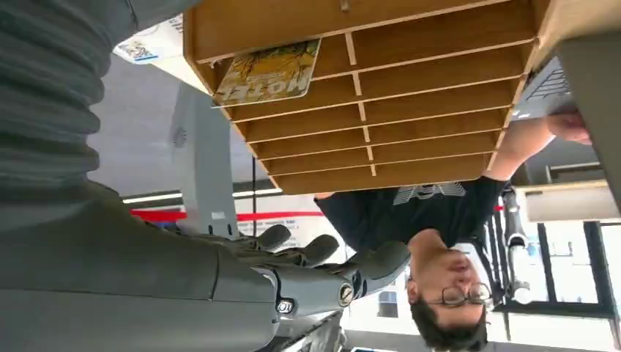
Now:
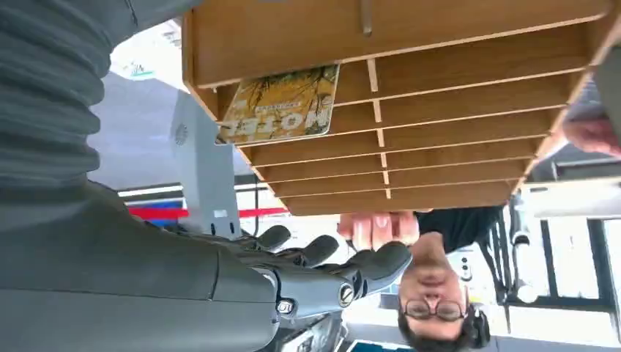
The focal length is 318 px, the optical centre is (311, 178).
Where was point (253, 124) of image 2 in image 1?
[243, 90]
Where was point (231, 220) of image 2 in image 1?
[229, 221]
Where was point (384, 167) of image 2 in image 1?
[367, 142]
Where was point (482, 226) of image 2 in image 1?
[478, 222]
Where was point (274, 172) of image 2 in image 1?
[267, 149]
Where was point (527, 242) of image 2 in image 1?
[522, 244]
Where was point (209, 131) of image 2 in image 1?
[208, 134]
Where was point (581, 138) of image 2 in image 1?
[562, 129]
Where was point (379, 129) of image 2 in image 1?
[360, 102]
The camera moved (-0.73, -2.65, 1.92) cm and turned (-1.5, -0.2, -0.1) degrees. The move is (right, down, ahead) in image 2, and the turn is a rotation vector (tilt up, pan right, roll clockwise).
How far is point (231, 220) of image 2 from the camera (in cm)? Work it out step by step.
Match in image 1: (229, 221)
Lens distortion: small
With the camera's turn undone = (229, 221) rotated by (1.5, 0.2, 0.1) degrees = (230, 212)
Shift in y = 212 - 220 = -8 px, too small to triangulate
Estimated depth ≈ 138.7 cm
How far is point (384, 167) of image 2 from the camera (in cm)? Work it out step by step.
Match in image 1: (367, 142)
Lens distortion: small
With the camera's turn undone = (367, 142) rotated by (1.5, 0.2, 0.1) degrees = (368, 134)
Shift in y = 134 - 167 = -33 px
Pixels from centre = 134 - 178 = -44 px
Depth = (focal length * move down - pixels from centre * move ahead) / shift = (318 * (-2.65) - (-44) * 1.92) / (-33) = (-842.7 - (-84.48)) / (-33) = -758.22 / (-33) = 23.0 cm
